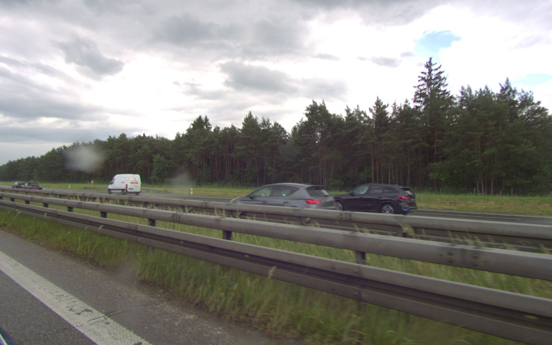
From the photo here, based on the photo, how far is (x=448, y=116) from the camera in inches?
1951

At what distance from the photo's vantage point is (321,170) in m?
56.6

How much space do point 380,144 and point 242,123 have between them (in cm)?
2610

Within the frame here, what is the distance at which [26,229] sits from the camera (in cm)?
898

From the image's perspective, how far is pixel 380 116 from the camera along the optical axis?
49514 mm

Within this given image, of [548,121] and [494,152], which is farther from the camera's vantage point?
[548,121]

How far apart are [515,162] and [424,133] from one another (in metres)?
12.9

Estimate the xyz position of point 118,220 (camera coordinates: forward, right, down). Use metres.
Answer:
(10.44, -4.87, 1.44)

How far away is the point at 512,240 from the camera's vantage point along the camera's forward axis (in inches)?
183

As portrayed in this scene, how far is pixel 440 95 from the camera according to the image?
185 feet

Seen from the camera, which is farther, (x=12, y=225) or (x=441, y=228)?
(x=12, y=225)

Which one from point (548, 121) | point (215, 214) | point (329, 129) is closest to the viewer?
point (215, 214)

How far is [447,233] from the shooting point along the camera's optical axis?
5.16 meters

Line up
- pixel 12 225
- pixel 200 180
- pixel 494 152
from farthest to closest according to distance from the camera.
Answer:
pixel 200 180 → pixel 494 152 → pixel 12 225

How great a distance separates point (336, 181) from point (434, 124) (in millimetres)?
16225

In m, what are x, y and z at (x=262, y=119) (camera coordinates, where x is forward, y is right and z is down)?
(67.64, -2.67, -10.35)

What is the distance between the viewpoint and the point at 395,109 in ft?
168

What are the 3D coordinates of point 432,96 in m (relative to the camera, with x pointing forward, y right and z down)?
(55.48, 25.32, -11.98)

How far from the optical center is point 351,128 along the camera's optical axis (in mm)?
56259

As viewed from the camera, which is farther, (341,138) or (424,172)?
(341,138)

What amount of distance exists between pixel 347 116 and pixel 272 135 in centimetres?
1837

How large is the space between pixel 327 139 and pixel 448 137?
1686 cm

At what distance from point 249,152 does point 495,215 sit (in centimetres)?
6027
